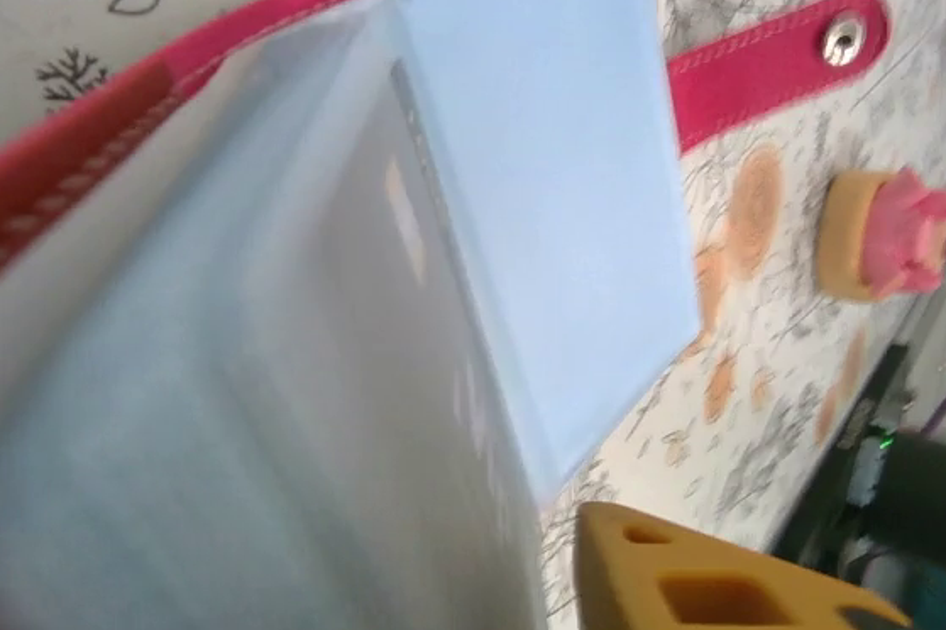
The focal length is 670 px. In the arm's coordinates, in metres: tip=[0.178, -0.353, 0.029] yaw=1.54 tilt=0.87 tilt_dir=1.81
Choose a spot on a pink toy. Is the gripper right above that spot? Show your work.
Pink toy: pixel (896, 231)
Spot straight below the gripper: (392, 489)
Offset right in the image ≈ 0.219 m
Offset up in the image ≈ 0.016 m
Image right, in the arm's axes = (cos(yaw), sin(yaw)) = (cos(1.54), sin(1.54)) = (0.031, 1.000)
Image up, in the arm's axes = (-sin(yaw), cos(yaw)) = (-1.000, 0.031)
Move = offset right × image right + offset up × image up = 0.219 × (0.031, 1.000) + 0.016 × (-1.000, 0.031) = (-0.009, 0.219) m
Target = tip + move = (0.178, -0.353) + (-0.009, 0.219) = (0.169, -0.134) m
Distance to move = √((-0.009)² + 0.219²) = 0.219 m
Lined up (within 0.02 m)? 0.219 ≥ 0.02, so no
